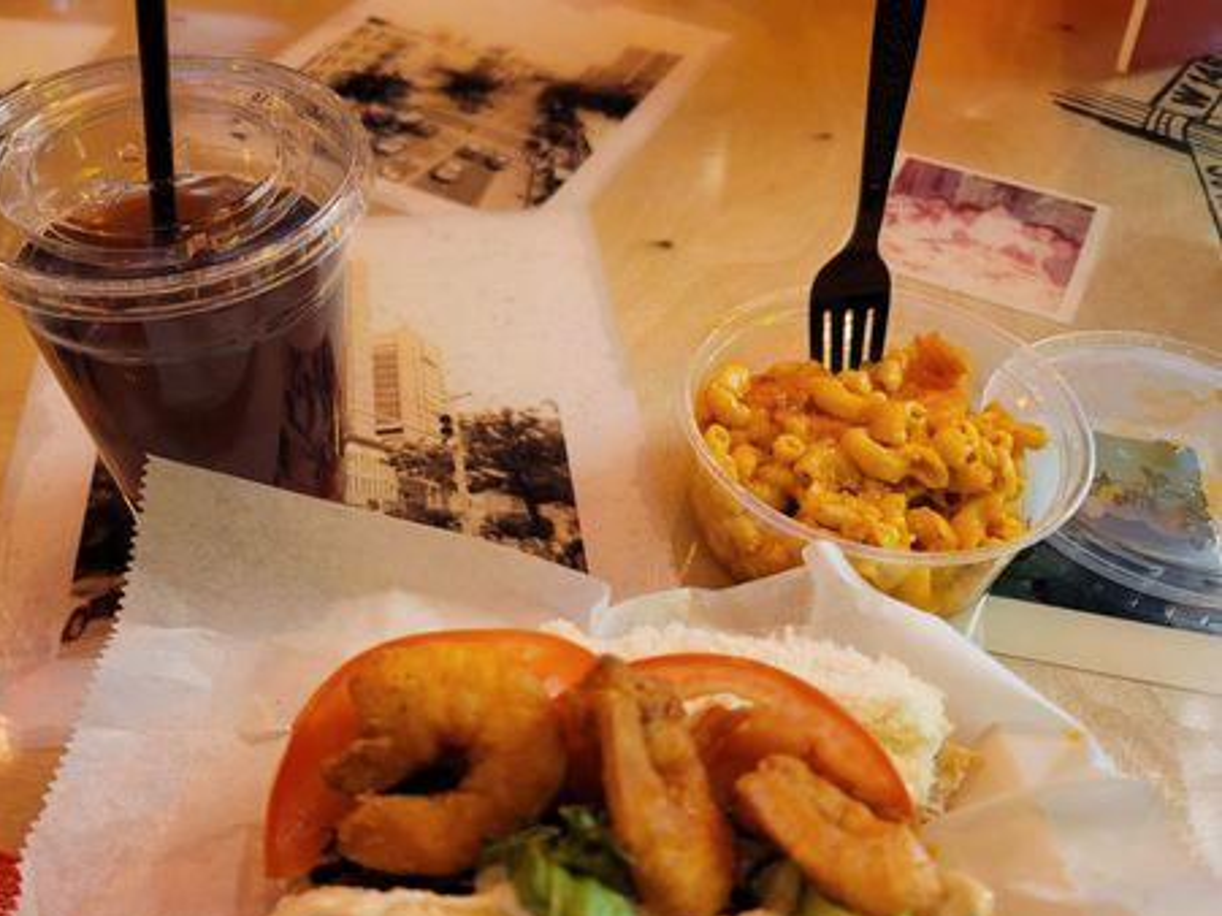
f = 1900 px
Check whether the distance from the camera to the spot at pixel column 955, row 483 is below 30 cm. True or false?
False.
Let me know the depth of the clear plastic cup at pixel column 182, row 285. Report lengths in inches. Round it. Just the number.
18
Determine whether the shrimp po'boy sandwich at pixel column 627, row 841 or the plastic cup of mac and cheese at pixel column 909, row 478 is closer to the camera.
shrimp po'boy sandwich
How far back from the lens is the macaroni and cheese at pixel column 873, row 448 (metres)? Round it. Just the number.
0.51
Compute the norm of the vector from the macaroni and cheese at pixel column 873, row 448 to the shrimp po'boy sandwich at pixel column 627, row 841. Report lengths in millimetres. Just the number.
167
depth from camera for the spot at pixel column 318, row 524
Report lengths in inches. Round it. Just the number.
19
